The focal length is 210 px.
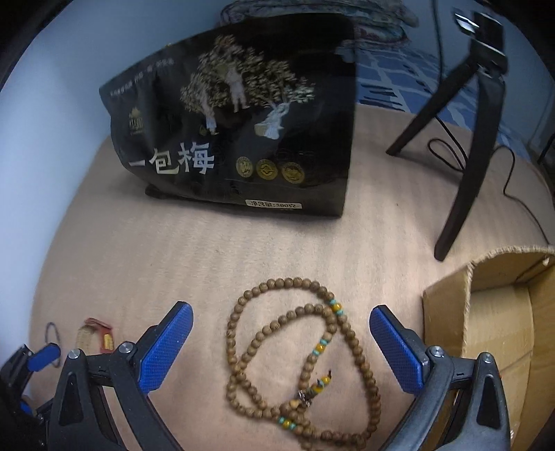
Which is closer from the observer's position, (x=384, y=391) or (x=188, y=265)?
(x=384, y=391)

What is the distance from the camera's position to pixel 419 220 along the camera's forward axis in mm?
164

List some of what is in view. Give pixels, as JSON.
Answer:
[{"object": "cardboard box", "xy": [492, 312]}, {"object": "wooden bead necklace", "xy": [295, 361]}, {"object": "black tripod", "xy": [475, 146]}]

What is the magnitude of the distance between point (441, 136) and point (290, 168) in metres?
0.26

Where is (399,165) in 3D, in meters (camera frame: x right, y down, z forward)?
(0.132, -0.084, 0.197)

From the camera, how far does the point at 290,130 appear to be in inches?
4.77

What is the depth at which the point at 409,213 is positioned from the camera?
16.9cm

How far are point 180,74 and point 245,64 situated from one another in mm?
52

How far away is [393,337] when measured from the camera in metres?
0.08

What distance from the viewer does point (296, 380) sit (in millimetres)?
123

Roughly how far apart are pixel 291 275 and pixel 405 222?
11.1 cm

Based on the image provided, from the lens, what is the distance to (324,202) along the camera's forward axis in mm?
157

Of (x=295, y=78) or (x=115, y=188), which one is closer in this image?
(x=295, y=78)

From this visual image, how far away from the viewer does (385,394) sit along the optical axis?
0.11 meters

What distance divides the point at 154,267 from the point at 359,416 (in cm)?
21.4

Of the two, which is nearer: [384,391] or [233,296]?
[384,391]

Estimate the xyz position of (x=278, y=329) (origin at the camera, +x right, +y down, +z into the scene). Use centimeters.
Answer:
(0.0, 6.2, 14.1)

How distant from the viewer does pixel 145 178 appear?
196mm
